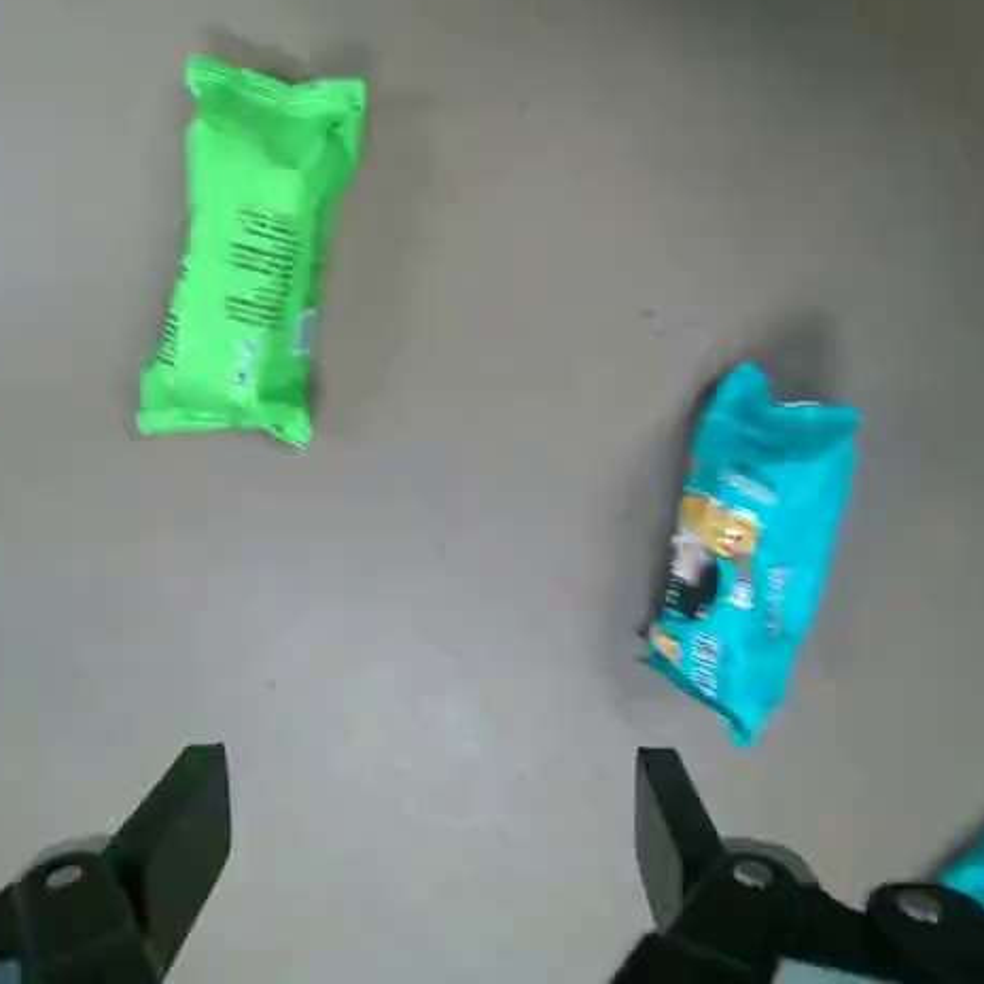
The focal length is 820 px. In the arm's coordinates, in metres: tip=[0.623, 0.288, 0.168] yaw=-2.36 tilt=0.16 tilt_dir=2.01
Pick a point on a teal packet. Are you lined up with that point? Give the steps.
Teal packet: pixel (772, 463)
Going straight down, the gripper lands at: (483, 510)
Offset right in the image ≈ 0.094 m
Offset up in the image ≈ 0.029 m
Image right, in the arm's axes = (cos(yaw), sin(yaw)) = (cos(-2.36), sin(-2.36)) = (-0.710, -0.704)
Image up, in the arm's axes = (-sin(yaw), cos(yaw)) = (0.704, -0.710)
Move = offset right × image right + offset up × image up = 0.094 × (-0.710, -0.704) + 0.029 × (0.704, -0.710) = (-0.046, -0.087) m
New position = tip + move = (0.623, 0.288) + (-0.046, -0.087) = (0.577, 0.201) m
Length of the move = √((-0.046)² + (-0.087)²) = 0.098 m
Lined up (within 0.02 m)? 0.098 ≥ 0.02, so no
